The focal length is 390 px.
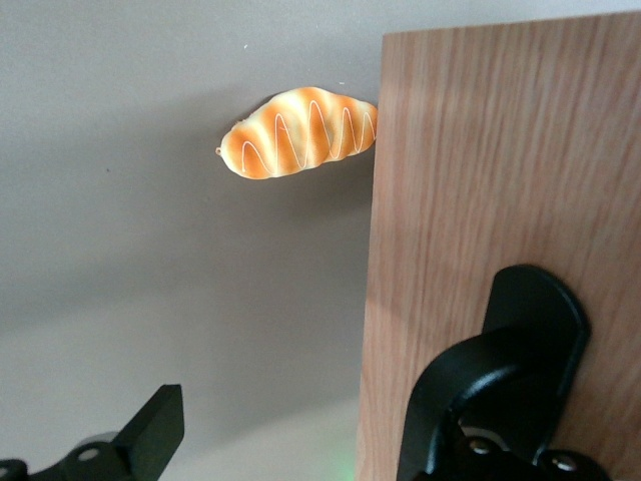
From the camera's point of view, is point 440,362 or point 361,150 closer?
point 440,362

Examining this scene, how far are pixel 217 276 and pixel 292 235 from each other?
7.8cm

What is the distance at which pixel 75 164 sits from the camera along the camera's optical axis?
0.279 m

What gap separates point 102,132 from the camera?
10.90 inches

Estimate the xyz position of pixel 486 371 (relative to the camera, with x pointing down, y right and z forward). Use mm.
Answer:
(35, 46, 109)

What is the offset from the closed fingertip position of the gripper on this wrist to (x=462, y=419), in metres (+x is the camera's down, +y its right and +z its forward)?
(0.009, 0.061, -0.026)

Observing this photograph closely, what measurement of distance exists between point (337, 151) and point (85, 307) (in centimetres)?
24.5

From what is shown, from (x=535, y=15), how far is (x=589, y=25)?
1.113ft

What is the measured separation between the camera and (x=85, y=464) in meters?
0.096

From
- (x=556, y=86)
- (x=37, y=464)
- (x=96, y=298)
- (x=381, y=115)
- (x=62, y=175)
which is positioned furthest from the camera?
(x=37, y=464)

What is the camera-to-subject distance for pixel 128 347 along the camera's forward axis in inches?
13.82

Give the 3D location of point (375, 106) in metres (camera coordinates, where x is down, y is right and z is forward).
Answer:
(-0.123, 0.045, 0.342)

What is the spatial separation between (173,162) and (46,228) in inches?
4.14

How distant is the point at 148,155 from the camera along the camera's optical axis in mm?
293

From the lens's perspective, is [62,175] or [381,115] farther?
[62,175]

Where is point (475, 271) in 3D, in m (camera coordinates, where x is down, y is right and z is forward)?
(0.009, 0.054, 0.138)

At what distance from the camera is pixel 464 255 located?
142 millimetres

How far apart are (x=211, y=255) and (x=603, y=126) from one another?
302 millimetres

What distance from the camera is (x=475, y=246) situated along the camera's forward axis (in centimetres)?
13.6

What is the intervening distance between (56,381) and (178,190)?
20.4 centimetres

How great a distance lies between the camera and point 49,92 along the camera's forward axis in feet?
0.842

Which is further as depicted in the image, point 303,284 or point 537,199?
point 303,284

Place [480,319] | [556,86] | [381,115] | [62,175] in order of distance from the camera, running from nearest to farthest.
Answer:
[556,86] → [480,319] → [381,115] → [62,175]

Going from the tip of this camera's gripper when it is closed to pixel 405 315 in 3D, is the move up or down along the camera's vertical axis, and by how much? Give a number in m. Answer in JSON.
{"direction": "up", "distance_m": 0.020}

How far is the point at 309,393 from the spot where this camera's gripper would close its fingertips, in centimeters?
31.8

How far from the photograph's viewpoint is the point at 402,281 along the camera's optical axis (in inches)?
7.09

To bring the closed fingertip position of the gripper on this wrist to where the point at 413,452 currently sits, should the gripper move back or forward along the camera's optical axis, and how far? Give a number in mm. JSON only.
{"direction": "back", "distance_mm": 42}
